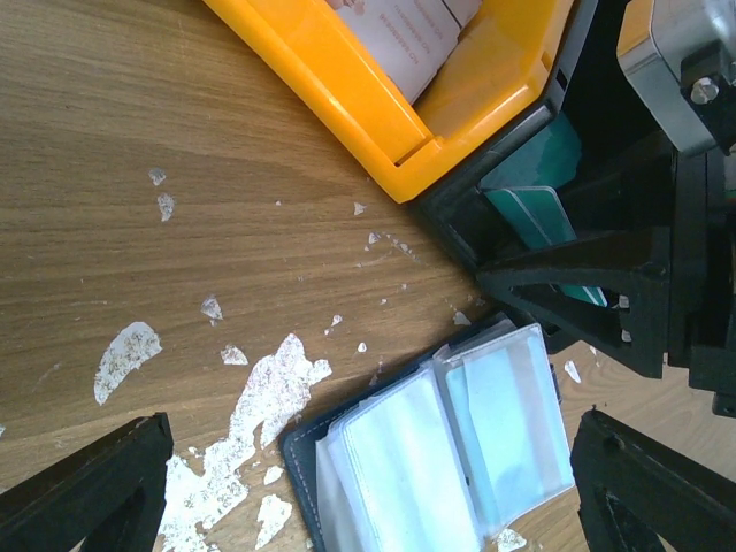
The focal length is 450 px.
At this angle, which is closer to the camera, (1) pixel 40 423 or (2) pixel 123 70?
(1) pixel 40 423

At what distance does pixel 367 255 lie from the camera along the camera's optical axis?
0.684ft

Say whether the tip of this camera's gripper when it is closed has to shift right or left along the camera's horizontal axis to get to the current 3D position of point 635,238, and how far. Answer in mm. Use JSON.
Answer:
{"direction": "right", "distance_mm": 90}

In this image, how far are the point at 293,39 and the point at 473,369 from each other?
6.31 inches

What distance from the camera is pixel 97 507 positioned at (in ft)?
0.234

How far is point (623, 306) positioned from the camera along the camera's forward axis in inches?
6.36

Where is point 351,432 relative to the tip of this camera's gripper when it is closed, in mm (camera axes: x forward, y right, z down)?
(79, -7, 24)

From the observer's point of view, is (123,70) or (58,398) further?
(123,70)

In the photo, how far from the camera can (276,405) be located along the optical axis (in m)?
0.174

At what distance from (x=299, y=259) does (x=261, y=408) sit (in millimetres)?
61

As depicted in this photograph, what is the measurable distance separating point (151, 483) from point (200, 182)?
0.110m

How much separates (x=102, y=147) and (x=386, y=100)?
100 millimetres

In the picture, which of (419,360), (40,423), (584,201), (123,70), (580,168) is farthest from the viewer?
(580,168)

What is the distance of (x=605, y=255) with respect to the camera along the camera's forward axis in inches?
6.08

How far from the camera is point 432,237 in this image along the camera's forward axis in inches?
9.30

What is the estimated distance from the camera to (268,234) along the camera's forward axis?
180mm

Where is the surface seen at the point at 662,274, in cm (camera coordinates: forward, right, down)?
(13.7, 9.1, -0.2)

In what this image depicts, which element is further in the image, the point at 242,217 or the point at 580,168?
the point at 580,168

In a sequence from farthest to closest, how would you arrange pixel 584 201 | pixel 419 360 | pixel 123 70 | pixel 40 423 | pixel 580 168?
pixel 580 168 → pixel 419 360 → pixel 584 201 → pixel 123 70 → pixel 40 423

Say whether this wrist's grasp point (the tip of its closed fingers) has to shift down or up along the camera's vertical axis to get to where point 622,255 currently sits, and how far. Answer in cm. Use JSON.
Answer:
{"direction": "up", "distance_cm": 4.2}

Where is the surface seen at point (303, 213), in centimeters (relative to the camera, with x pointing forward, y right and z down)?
(19.0, -2.7, -2.8)

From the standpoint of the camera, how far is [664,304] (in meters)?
0.141

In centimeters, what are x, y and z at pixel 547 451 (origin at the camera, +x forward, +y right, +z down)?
(23.6, 9.6, 9.0)

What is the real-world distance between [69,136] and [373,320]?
0.133m

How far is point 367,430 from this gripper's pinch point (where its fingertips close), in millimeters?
88

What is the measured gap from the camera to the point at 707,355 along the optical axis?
141mm
